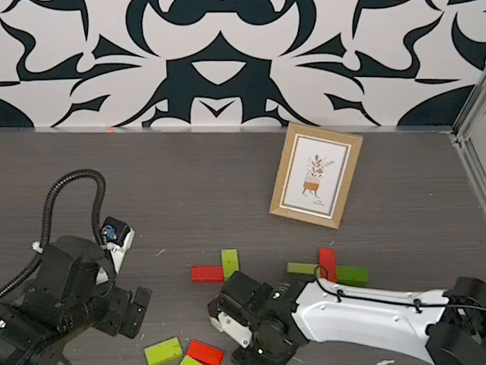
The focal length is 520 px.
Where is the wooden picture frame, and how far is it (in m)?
(315, 174), 1.035 m
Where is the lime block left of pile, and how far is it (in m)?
(165, 351), 0.891 m
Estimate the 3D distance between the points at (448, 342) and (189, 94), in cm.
83.4
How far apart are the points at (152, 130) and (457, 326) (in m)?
0.88
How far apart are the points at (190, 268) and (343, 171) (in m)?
0.35
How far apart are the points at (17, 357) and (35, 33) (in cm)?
75.5
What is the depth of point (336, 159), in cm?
101.5
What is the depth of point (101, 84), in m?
1.17
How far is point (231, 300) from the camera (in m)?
0.74
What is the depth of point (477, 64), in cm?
114.5
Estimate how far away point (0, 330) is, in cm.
52.5
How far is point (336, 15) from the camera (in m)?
1.05
